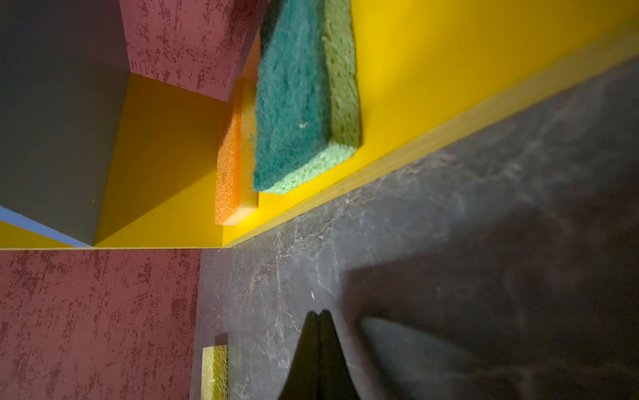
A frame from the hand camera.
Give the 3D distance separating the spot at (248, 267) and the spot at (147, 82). 25.5 cm
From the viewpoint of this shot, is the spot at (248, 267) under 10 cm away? nope
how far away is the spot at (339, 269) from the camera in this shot 10.7 cm
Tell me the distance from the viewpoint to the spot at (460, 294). 6.2 cm
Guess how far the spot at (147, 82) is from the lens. 28.4 cm
